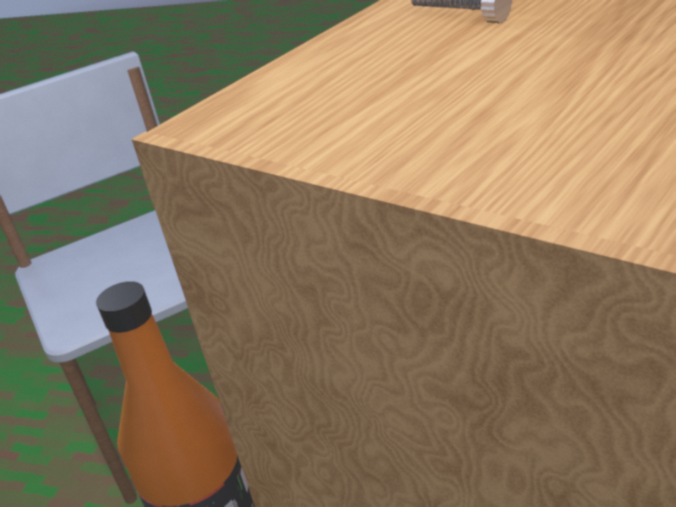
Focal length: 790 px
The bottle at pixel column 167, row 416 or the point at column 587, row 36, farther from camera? the bottle at pixel column 167, row 416
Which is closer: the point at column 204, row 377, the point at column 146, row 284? the point at column 146, row 284
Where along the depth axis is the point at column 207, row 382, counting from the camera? 210.2 cm
